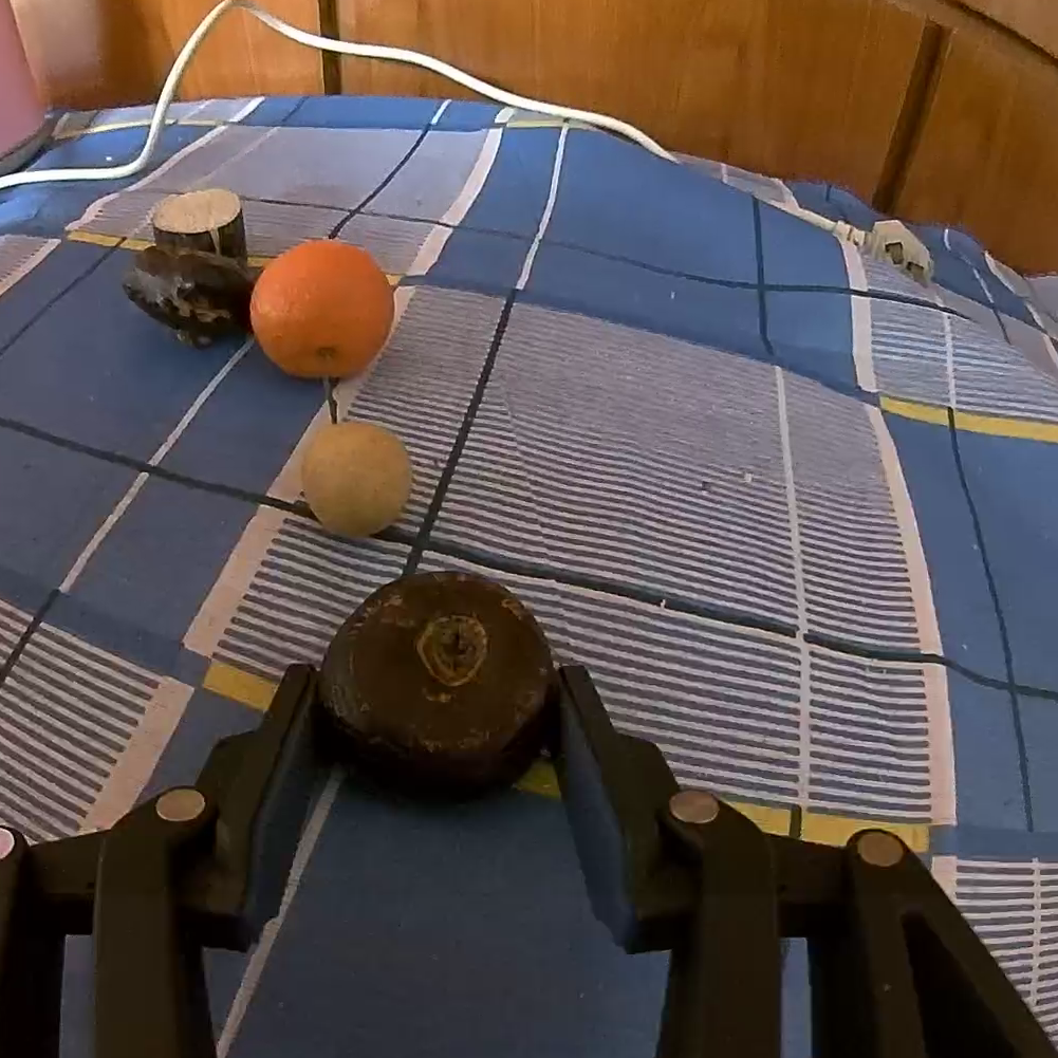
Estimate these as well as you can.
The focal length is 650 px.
the pale pear-like fruit at (x=357, y=478) aperture needed: 2.5 cm.
the dark brown round fruit at (x=438, y=670) est. width: 3.9 cm.
the dark brown round fruit at (x=438, y=670) distance from viewpoint: 10.6 cm.
depth order the cut stub at (x=199, y=219) vs the pale pear-like fruit at (x=357, y=478) - farther: The cut stub.
